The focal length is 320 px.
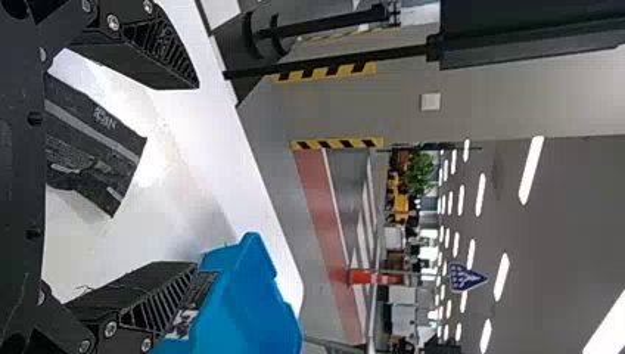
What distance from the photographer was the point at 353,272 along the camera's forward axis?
16.526 feet

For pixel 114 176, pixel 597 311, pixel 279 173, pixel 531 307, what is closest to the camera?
pixel 114 176

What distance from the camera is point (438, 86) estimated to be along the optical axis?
2.200 meters

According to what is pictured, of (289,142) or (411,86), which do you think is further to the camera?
(289,142)

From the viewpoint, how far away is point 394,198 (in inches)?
411.15

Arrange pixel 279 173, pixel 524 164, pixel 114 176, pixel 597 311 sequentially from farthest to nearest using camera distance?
pixel 524 164 → pixel 597 311 → pixel 279 173 → pixel 114 176

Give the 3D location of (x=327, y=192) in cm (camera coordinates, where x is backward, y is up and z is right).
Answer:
(-413.7, -21.5, 19.5)

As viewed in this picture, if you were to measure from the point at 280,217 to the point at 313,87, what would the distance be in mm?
1080

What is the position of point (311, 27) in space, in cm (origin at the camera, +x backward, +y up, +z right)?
(-219.1, 102.5, -0.8)

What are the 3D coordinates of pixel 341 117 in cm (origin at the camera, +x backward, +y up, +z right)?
(-252.1, 46.3, 22.4)

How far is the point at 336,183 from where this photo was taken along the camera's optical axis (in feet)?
15.157

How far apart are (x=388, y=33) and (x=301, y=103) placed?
0.930m

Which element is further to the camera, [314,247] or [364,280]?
[364,280]

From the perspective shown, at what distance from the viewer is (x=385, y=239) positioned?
9632 millimetres

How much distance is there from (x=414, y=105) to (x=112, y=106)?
2.267m

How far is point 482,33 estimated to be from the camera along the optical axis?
52.24 inches

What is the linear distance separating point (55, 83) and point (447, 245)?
429.71 inches

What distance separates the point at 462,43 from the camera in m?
1.338

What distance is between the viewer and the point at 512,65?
201.4 cm

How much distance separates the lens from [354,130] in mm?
2573

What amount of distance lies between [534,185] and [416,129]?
125.84 inches

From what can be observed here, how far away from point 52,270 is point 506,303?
6571mm

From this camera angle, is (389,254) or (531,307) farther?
(389,254)
